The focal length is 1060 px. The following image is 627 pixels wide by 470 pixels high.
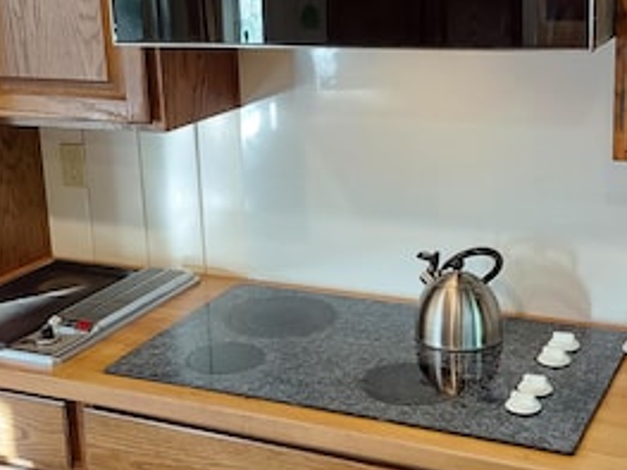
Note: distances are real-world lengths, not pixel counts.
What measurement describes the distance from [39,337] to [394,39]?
969mm

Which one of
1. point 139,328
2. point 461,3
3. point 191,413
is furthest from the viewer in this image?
point 139,328

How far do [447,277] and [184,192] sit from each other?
76 cm

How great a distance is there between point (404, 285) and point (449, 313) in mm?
317

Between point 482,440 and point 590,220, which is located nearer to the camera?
point 482,440

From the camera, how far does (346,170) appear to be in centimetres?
227

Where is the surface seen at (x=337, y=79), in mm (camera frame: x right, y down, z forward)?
(50, -326, 2220)

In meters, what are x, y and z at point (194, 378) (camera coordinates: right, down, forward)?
(-0.22, 0.26, 1.95)

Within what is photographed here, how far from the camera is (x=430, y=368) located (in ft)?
6.42

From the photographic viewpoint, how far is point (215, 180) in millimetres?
2431

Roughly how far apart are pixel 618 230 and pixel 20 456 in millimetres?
1236

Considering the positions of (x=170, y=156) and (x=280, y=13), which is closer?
(x=280, y=13)

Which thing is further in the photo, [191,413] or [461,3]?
[191,413]

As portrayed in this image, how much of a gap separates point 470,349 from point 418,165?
1.35 ft

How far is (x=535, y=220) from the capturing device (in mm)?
2124

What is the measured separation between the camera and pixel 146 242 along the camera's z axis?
258 centimetres

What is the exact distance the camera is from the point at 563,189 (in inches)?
81.9

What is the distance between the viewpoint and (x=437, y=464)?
168 centimetres

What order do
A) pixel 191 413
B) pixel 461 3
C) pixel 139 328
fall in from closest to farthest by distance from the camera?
pixel 461 3
pixel 191 413
pixel 139 328

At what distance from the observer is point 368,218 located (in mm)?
2286

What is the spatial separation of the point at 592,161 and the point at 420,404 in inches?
23.5

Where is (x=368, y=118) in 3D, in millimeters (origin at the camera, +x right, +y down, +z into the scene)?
(114, -245, 2218)

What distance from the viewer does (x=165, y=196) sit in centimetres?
251
